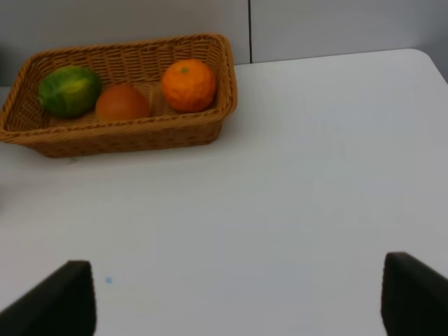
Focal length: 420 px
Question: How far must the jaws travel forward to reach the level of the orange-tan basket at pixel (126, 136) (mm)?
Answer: 407 mm

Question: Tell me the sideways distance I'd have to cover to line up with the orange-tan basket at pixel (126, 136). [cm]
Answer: Left 12.4 cm

